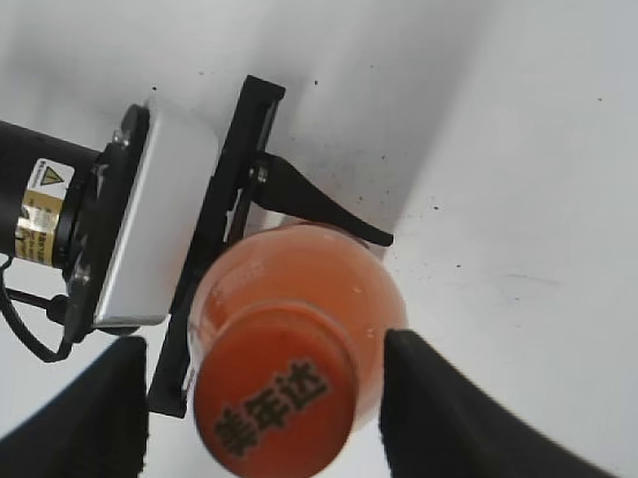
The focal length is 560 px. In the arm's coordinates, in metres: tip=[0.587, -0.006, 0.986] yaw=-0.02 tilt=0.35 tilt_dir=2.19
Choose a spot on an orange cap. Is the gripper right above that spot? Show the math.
Orange cap: at (275, 391)
Spot straight below the gripper: (266, 375)
Offset right in the image ≈ 0.007 m
Offset up in the image ≈ 0.007 m (measured in the arm's xy plane; from this camera angle, the point appears below the landing spot)
Image right, in the arm's axes = (cos(yaw), sin(yaw)) = (cos(-0.02), sin(-0.02)) = (1.000, -0.020)
Image up, in the arm's axes = (-sin(yaw), cos(yaw)) = (0.020, 1.000)
Move = offset right · image right + offset up · image up = 0.007 · (1.000, -0.020) + 0.007 · (0.020, 1.000) = (0.007, 0.007) m
Target = tip + move = (0.587, -0.006) + (0.007, 0.007) = (0.594, 0.001) m
Distance to move = √(0.007² + 0.007²) = 0.010 m
Lined up (within 0.02 m)? 0.010 < 0.02, so yes
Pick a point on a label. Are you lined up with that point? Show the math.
Label: at (36, 222)
Spot straight below the gripper: (266, 375)
Offset right in the image ≈ -0.109 m
Offset up in the image ≈ 0.024 m
Image right, in the arm's axes = (cos(yaw), sin(yaw)) = (cos(-0.02), sin(-0.02)) = (1.000, -0.020)
Image up, in the arm's axes = (-sin(yaw), cos(yaw)) = (0.020, 1.000)
Move = offset right · image right + offset up · image up = -0.109 · (1.000, -0.020) + 0.024 · (0.020, 1.000) = (-0.109, 0.026) m
Target = tip + move = (0.587, -0.006) + (-0.109, 0.026) = (0.478, 0.020) m
Distance to move = √((-0.109)² + 0.026²) = 0.112 m
Lined up (within 0.02 m)? 0.112 ≥ 0.02, so no
